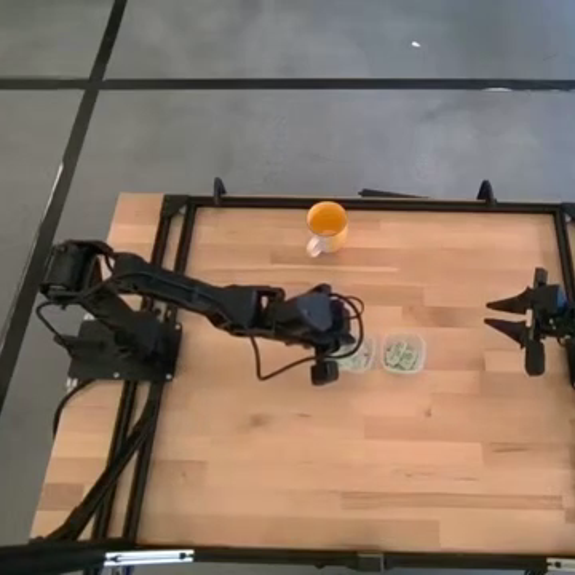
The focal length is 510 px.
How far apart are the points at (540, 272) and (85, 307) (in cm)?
74.4
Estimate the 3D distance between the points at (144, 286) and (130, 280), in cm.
2.1
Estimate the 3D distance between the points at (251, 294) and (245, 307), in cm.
2.5
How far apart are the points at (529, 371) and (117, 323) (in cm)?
68.4
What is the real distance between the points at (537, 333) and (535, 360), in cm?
6.4
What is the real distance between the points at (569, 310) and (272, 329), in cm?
48.6
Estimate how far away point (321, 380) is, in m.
0.88
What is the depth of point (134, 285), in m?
0.69
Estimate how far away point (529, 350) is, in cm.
81.7
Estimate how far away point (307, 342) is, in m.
0.89
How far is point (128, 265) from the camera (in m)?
0.69
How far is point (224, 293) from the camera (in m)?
0.78
